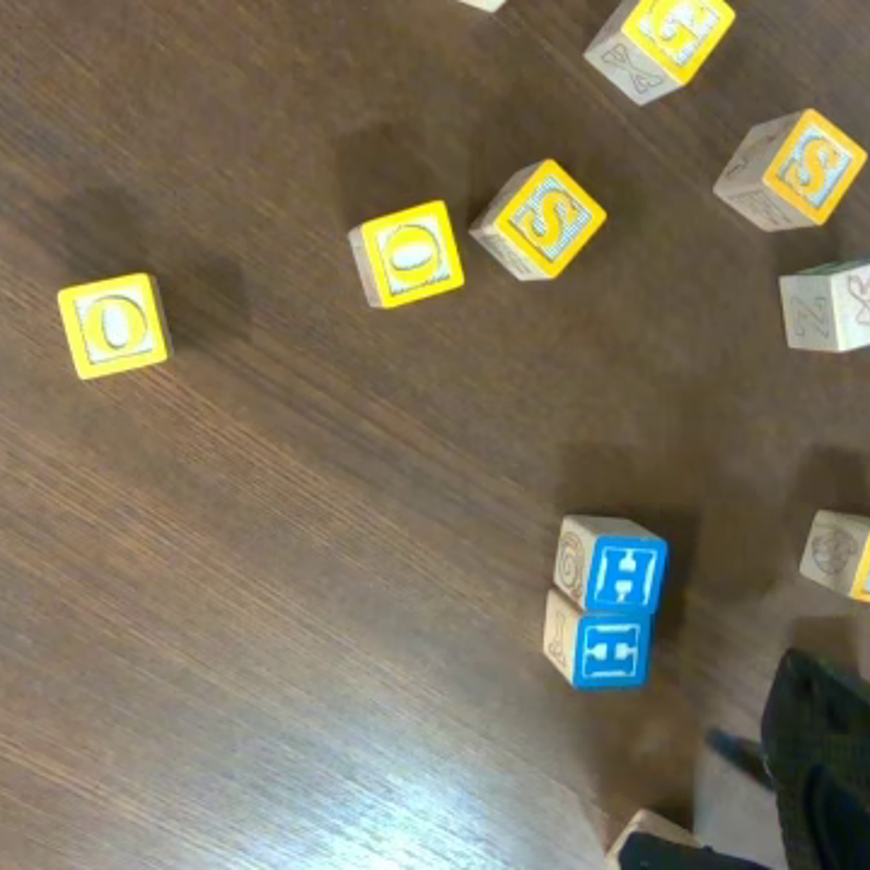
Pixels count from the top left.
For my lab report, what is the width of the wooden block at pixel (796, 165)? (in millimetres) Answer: 42
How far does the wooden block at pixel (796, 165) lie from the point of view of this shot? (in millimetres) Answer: 280
